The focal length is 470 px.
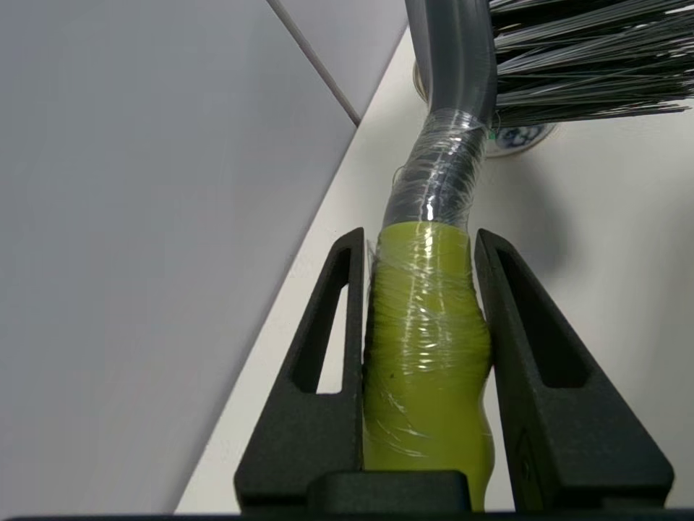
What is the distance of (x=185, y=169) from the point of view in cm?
20.8

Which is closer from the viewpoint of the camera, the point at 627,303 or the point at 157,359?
the point at 627,303

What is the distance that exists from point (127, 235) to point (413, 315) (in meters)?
0.14

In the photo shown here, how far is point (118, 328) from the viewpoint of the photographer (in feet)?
0.65

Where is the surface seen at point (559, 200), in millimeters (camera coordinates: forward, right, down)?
(207, 98, -28)

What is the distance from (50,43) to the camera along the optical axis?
0.531 feet

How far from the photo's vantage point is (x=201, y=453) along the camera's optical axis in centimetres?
24.3

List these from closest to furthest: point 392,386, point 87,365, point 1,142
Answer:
point 392,386, point 1,142, point 87,365

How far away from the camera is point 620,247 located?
183 mm

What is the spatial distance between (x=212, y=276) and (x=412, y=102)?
5.98 inches

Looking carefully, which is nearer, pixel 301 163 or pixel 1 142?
pixel 1 142

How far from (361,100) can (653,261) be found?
0.19 meters

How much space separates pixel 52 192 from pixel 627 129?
0.24 m

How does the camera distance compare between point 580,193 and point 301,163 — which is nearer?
point 580,193

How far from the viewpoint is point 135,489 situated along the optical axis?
8.60 inches

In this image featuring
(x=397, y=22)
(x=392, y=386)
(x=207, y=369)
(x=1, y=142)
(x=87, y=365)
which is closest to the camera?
(x=392, y=386)

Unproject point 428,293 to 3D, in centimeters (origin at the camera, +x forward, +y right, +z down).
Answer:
(9.2, 1.6, 0.7)

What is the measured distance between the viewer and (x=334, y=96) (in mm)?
268

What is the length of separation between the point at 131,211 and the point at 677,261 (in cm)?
21.6

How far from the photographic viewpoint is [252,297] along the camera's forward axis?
25.1 centimetres

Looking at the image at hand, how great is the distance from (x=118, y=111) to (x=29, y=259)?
0.06 meters

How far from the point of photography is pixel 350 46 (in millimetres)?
266

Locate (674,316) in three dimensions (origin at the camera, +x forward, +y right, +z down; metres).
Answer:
(0.163, 0.122, 0.021)
